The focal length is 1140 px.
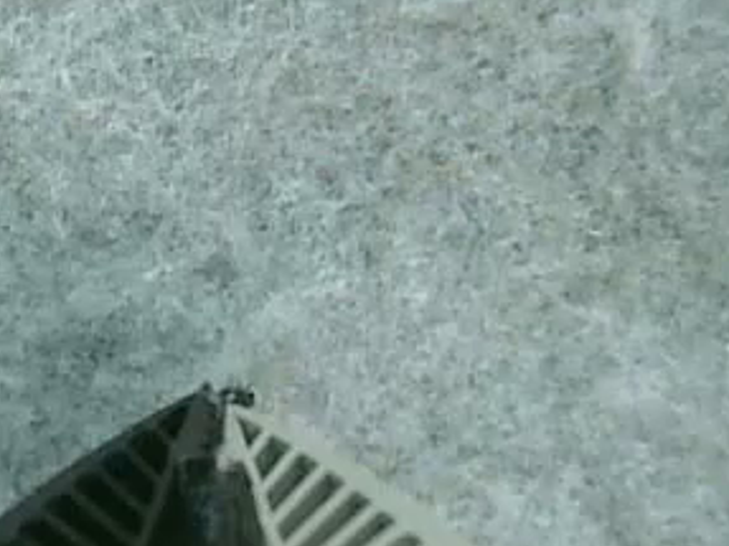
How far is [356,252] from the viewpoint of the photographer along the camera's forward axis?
0.136m

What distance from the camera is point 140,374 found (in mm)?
135

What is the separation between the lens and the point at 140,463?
11.4cm

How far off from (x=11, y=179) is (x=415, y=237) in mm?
49

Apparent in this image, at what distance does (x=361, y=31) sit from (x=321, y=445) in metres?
0.053

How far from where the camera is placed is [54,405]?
0.135 m

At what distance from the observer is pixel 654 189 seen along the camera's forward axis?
0.447ft

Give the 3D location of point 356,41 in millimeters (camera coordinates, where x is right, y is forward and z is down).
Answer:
(-1, 138, -28)

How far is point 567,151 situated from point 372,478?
0.166 ft

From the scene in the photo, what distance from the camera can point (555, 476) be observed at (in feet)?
0.441

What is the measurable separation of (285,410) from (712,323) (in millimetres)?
50

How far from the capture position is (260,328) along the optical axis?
0.135m

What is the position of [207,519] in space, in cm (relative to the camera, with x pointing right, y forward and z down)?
(-1.7, 12.0, 2.6)

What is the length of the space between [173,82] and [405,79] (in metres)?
0.028

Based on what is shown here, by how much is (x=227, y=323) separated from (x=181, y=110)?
2.6cm

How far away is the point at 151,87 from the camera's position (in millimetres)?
137

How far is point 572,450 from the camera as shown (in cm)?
13.4

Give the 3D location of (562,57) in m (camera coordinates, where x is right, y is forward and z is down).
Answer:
(0.023, 0.137, -0.026)
